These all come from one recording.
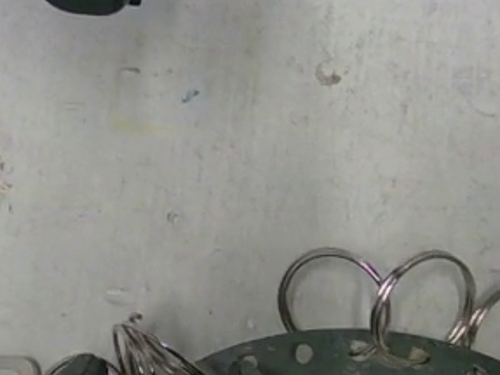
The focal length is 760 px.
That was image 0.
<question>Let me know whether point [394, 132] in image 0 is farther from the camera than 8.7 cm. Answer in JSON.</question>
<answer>{"value": true}</answer>
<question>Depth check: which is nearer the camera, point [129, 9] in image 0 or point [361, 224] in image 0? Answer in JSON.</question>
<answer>{"value": "point [361, 224] in image 0"}</answer>
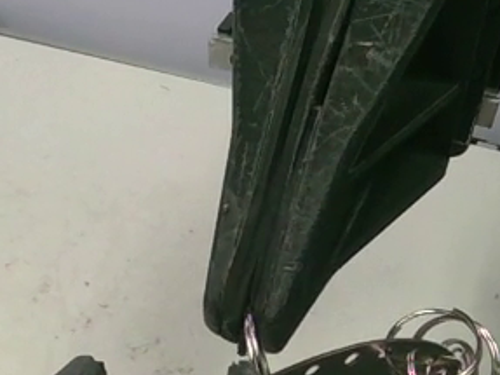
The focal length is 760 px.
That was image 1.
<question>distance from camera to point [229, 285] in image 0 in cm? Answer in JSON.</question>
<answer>{"value_cm": 16.1}</answer>
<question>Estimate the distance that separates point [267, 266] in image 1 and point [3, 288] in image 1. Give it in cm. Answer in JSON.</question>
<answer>{"value_cm": 51.3}</answer>
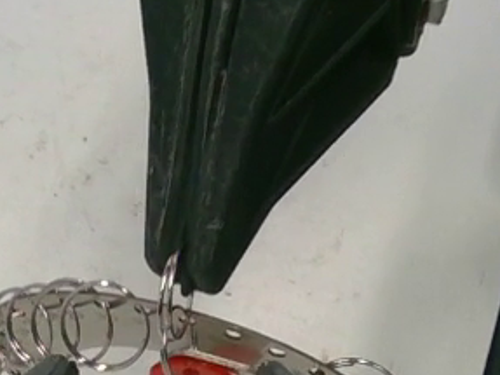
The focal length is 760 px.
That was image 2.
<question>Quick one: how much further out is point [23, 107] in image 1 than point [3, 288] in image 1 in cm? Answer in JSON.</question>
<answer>{"value_cm": 19.3}</answer>
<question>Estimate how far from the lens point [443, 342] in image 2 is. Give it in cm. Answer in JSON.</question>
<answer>{"value_cm": 50.3}</answer>
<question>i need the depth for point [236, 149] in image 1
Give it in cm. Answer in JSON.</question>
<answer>{"value_cm": 15.9}</answer>
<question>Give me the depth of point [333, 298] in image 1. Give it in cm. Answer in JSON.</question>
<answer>{"value_cm": 62.2}</answer>
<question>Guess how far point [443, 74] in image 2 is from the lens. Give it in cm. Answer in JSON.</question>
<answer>{"value_cm": 66.5}</answer>
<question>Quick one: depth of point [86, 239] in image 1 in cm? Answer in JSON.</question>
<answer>{"value_cm": 66.4}</answer>
